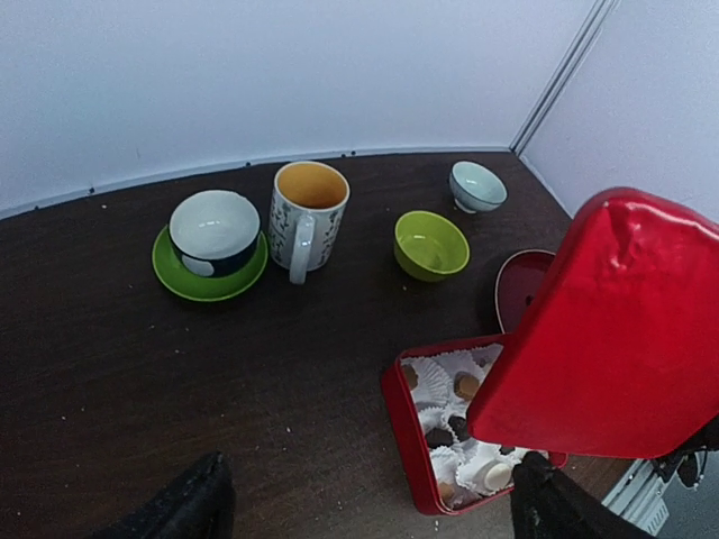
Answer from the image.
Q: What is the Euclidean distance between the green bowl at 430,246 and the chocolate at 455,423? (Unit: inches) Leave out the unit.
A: 10.6
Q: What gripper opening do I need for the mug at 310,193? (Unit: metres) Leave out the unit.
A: 0.080
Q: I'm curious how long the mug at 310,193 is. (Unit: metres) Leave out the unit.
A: 0.137
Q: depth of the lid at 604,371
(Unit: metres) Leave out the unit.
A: 0.171
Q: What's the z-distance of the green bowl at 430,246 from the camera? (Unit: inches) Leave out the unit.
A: 22.3
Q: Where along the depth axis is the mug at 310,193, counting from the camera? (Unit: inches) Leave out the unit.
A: 18.1
